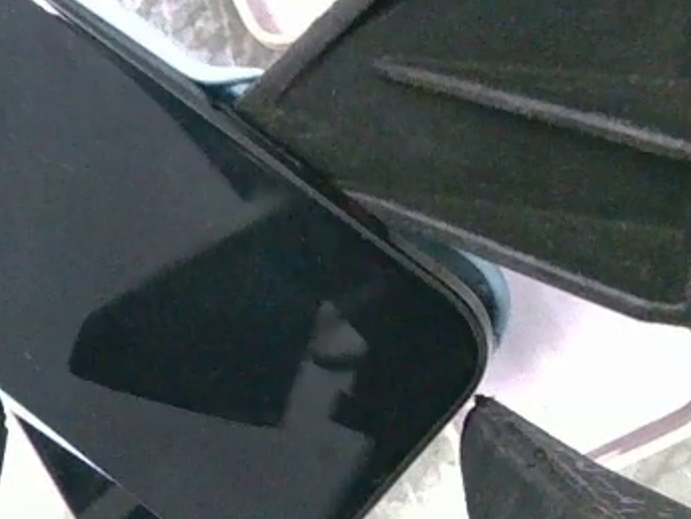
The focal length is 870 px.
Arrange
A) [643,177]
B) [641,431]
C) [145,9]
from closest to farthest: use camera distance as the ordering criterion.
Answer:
[643,177], [641,431], [145,9]

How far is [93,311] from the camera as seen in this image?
0.492 ft

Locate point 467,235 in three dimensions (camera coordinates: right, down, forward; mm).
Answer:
(17, -3, 127)

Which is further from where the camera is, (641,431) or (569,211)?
(641,431)

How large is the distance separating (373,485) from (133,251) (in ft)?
0.188

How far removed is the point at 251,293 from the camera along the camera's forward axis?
143 mm

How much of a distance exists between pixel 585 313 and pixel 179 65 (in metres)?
0.168

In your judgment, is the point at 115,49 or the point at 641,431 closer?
the point at 115,49

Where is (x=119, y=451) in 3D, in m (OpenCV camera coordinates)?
(-0.042, 0.036, 0.156)

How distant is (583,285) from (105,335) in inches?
3.22

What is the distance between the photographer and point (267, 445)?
0.487ft

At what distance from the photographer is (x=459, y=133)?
125 mm

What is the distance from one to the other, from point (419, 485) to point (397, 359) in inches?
5.81

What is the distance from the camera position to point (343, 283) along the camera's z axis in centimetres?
13.9

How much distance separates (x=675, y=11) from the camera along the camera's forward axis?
10.5 centimetres

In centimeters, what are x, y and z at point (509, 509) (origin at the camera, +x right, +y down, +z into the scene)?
(2.2, 3.4, 11.8)

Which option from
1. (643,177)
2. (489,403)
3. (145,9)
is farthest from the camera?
(145,9)

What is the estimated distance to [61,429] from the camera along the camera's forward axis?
0.518 feet

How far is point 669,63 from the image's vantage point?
0.107 meters

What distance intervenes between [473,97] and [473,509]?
6.5 centimetres

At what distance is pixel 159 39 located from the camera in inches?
5.59

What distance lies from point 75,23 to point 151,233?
0.036 meters

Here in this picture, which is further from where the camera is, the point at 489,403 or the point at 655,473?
the point at 655,473
